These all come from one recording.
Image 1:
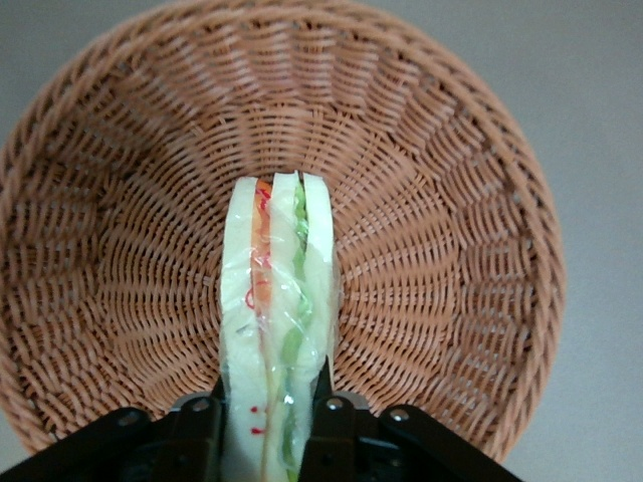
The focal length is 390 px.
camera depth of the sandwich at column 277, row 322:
14.9 centimeters
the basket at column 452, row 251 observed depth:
22.9 centimeters
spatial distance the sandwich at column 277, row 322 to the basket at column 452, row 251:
12.6 centimeters
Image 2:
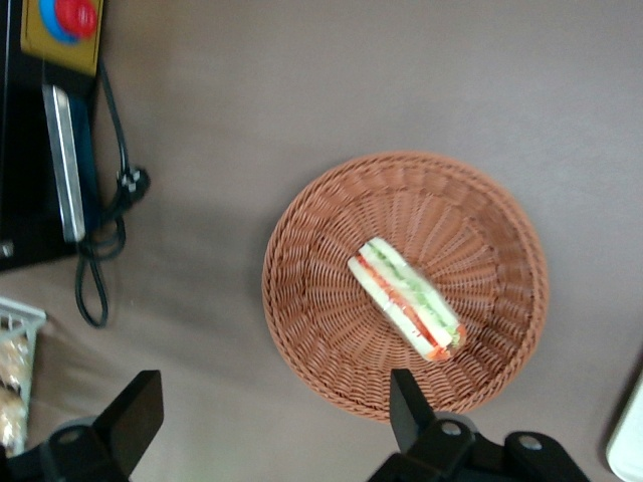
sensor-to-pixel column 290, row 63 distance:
43.8 centimeters
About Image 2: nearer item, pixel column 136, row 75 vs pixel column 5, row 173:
pixel column 5, row 173
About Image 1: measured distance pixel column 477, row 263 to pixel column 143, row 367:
21.0 centimeters
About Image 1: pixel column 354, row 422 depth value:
11.0 centimeters
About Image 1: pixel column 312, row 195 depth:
18.2 centimeters
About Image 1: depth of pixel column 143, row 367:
24.0 centimeters
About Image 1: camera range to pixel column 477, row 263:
21.9 centimeters
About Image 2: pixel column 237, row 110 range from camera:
45.7 centimeters
